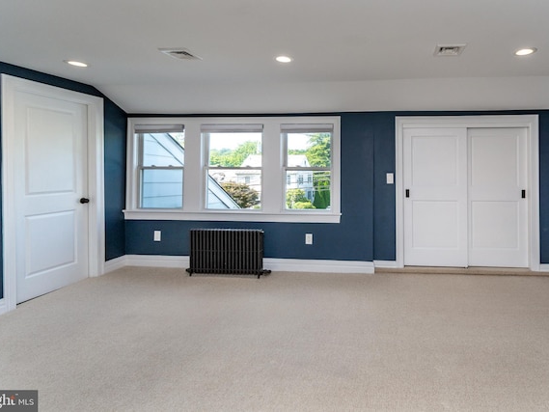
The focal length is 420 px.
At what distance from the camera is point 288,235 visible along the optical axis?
5131mm

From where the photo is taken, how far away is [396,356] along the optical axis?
264 centimetres

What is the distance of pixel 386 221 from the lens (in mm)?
5038

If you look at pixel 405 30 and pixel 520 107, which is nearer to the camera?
pixel 405 30

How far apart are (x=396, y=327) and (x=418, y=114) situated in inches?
111

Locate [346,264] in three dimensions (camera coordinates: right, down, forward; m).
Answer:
(0.88, 0.71, 5.03)

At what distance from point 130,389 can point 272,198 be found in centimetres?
321

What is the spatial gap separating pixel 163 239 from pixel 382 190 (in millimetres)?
2811

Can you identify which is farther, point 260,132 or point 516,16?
point 260,132

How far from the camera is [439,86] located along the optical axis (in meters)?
4.46

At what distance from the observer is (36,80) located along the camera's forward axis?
153 inches

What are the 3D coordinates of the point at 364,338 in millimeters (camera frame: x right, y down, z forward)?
(637, 938, 2951)

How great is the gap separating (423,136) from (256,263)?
2.52 metres

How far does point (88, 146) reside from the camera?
4.66 meters

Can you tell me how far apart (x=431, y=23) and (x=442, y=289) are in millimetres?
2648

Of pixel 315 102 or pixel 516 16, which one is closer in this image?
pixel 516 16

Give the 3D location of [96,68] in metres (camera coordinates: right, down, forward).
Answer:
(-1.63, -1.26, 3.84)

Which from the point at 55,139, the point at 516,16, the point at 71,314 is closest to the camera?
the point at 516,16

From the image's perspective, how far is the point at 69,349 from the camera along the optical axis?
276 centimetres

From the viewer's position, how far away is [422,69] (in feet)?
12.6

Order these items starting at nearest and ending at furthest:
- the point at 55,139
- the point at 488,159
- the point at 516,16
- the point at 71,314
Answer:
the point at 516,16 < the point at 71,314 < the point at 55,139 < the point at 488,159

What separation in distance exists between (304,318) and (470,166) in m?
3.01

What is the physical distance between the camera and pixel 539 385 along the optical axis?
7.37 feet
